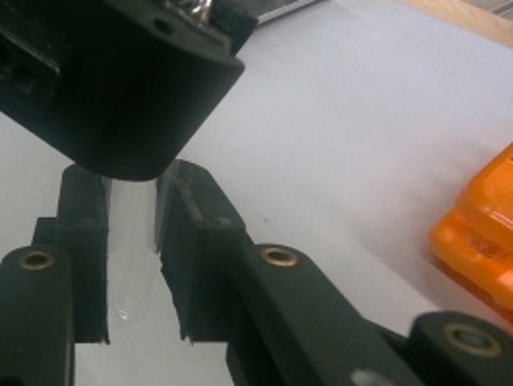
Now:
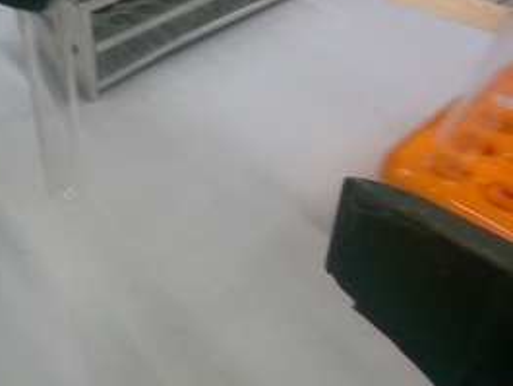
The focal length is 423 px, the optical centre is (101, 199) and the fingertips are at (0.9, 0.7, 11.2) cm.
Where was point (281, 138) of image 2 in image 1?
[329, 153]
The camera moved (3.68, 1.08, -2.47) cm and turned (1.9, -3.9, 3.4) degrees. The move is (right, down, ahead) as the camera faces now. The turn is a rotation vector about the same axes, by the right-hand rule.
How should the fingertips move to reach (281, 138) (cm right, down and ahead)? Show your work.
In image 1: (329, 153)
Lens distortion: small
With the camera's turn undone = (329, 153) rotated by (-1.9, 3.9, -3.4) degrees = (364, 151)
Parallax in x = 364 - 281 = 83 px
Pixels from centre = 364 - 101 = 263 px
Depth = (focal length · move right - pixels from centre · move ahead) / parallax = (423 · 3.68 - 263 · (-2.47)) / 83 = (1556.64 - (-649.61)) / 83 = 2206.25 / 83 = 26.6 cm
Right of the camera = (x - centre x) · depth / focal length = (281 - 101) · 26.6 / 423 = 11.3 cm
Down from the camera = (y - centre y) · depth / focal length = (138 - 199) · 26.6 / 423 = -3.8 cm
Offset = (right, down, depth) - fingertips = (11.3, -3.8, 26.6) - (0.9, 0.7, 11.2) = (10.4, -4.5, 15.4) cm
Between the fingers? no
